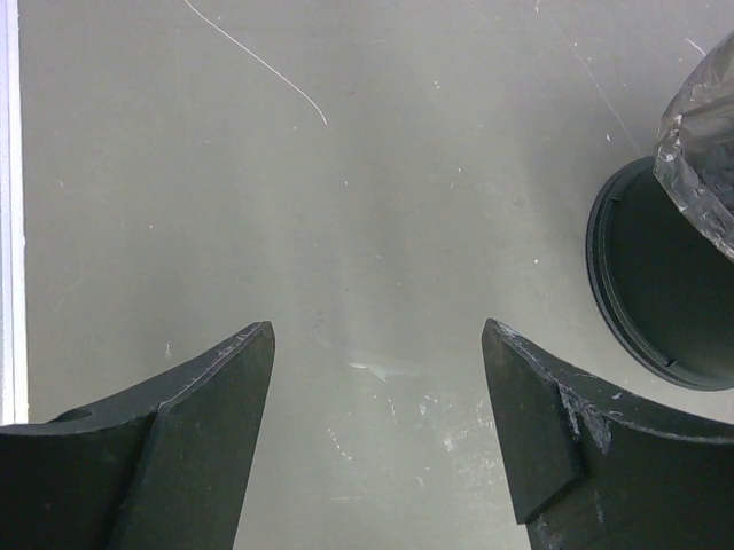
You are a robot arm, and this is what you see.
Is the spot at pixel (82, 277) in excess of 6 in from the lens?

Yes.

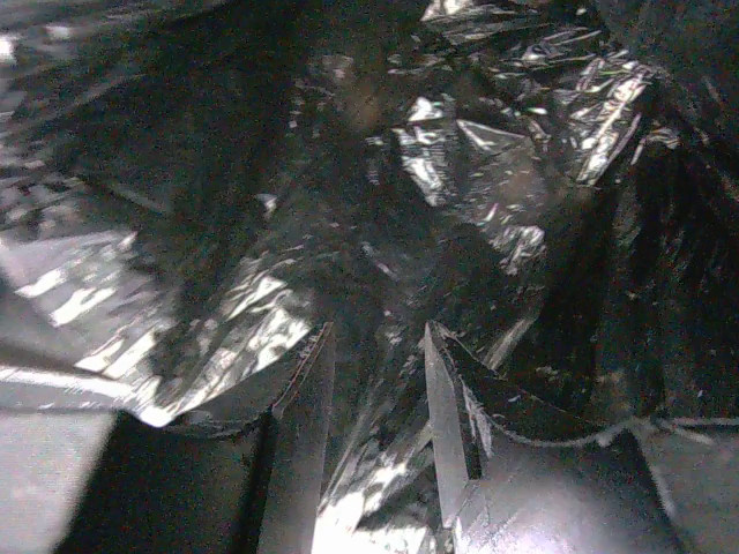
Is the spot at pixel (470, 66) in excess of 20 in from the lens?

No.

